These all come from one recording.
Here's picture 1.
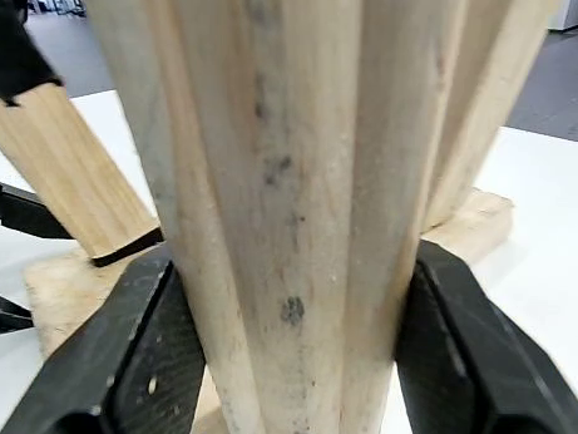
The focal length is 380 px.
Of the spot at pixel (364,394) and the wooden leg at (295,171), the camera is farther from the spot at pixel (364,394).
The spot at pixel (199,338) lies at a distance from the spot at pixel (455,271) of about 5.2 centimetres.
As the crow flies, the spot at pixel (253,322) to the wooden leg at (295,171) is 3.4 centimetres.
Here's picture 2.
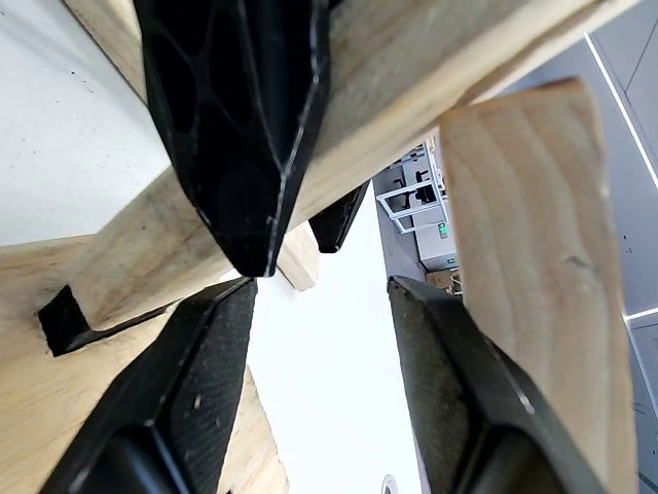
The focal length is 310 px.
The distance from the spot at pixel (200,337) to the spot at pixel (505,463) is 7.9 centimetres.
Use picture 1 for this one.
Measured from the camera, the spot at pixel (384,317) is 7.3 centimetres away.
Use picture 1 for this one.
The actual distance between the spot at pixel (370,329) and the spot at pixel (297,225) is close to 2.9 centimetres.
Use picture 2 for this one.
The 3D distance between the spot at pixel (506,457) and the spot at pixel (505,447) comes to 0.3 centimetres.
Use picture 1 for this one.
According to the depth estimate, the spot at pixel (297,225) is 6.1 centimetres from the camera.
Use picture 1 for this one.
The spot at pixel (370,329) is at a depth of 7.4 centimetres.
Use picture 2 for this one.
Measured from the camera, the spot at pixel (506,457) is 7.6 centimetres away.
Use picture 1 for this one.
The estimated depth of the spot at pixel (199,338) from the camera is 8.0 centimetres.
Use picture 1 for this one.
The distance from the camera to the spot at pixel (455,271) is 6.7 centimetres.
